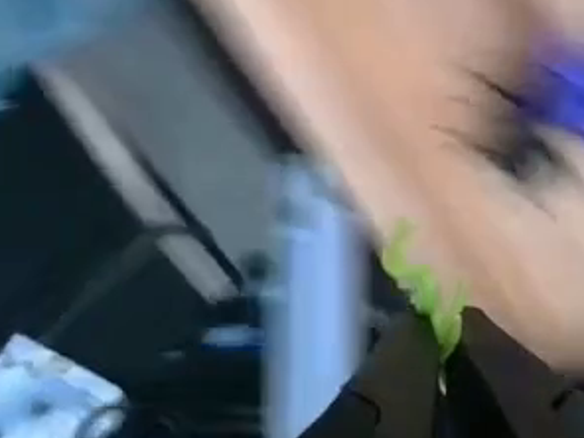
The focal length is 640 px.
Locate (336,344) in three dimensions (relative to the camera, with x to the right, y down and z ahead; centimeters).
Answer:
(1.6, 4.2, 21.6)

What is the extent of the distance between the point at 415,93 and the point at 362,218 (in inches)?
2.28

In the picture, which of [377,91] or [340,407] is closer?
[340,407]

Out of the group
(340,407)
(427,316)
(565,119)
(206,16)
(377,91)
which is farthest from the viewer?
(206,16)

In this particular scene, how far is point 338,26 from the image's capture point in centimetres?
18.6

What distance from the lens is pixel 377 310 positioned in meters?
0.234

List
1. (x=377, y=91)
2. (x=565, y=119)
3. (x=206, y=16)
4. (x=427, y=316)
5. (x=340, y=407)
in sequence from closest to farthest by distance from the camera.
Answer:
(x=340, y=407) → (x=427, y=316) → (x=565, y=119) → (x=377, y=91) → (x=206, y=16)

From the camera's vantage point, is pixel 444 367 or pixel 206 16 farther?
pixel 206 16

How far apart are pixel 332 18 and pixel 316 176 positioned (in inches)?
2.38

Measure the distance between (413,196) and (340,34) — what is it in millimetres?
56

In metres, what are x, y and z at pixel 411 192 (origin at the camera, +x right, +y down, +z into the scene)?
(0.039, -0.009, 0.206)

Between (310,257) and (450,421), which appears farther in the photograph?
(310,257)

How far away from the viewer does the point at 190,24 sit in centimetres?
22.1

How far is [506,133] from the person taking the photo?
17.1 centimetres

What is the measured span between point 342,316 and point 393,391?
148 mm

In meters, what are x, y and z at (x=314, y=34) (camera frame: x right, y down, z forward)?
(0.007, -0.055, 0.193)

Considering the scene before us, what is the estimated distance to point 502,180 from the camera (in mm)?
181

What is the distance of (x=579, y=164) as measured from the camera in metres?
0.163

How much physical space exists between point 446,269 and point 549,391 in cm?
14.9

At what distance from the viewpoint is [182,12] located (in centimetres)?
22.1

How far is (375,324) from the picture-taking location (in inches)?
9.18

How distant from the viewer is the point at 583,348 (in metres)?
0.199

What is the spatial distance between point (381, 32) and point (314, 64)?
0.092 ft
